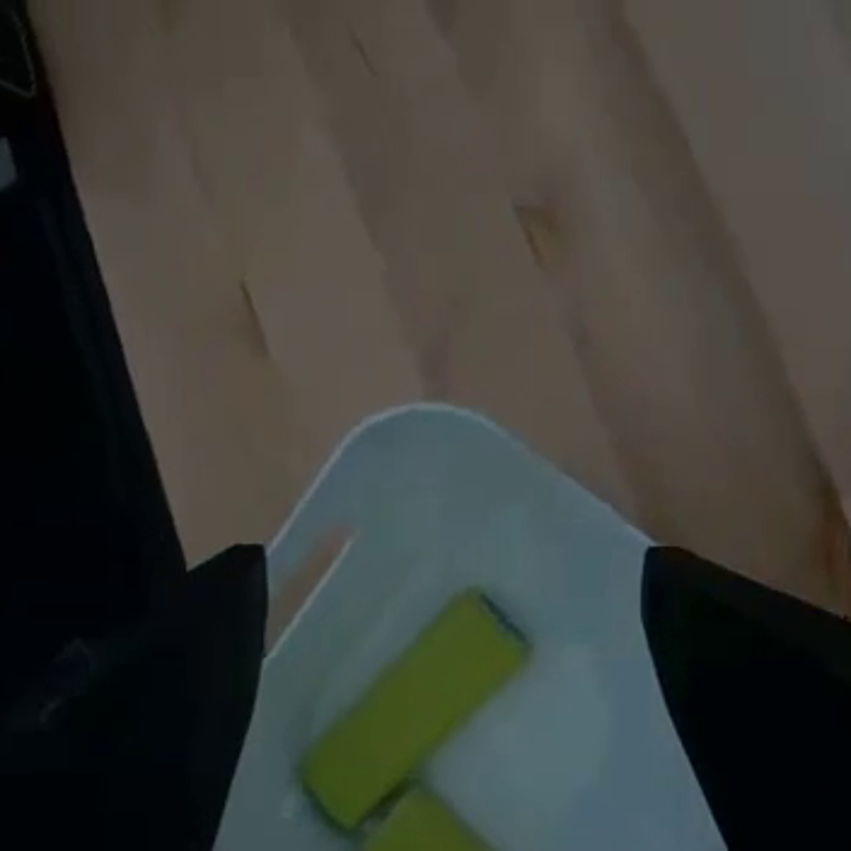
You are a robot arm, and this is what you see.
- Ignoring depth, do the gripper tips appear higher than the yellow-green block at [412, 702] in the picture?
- yes
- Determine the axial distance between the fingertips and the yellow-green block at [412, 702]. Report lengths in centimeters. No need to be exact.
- 9 cm
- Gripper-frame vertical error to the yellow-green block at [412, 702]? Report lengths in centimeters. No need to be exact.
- 10 cm down
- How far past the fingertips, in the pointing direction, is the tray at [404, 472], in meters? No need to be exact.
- 0.07 m
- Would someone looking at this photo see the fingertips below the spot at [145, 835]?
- no
